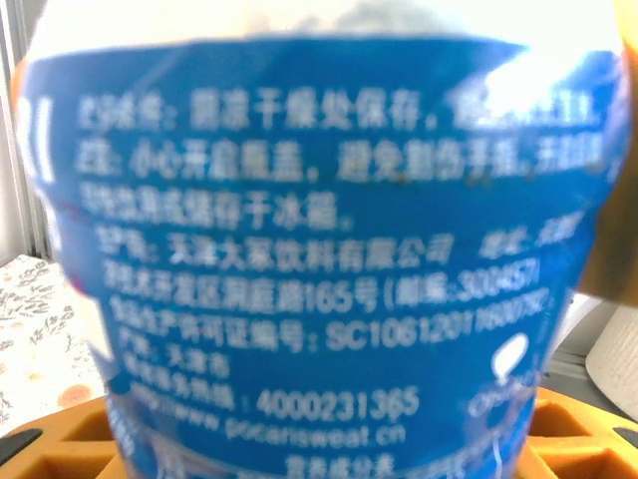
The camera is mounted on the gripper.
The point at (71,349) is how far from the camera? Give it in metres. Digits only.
0.574
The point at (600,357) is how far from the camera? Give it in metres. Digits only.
0.735
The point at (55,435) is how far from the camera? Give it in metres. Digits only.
0.067
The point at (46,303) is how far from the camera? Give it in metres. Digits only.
0.643
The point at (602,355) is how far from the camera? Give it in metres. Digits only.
0.731
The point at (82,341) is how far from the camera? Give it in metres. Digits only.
0.590
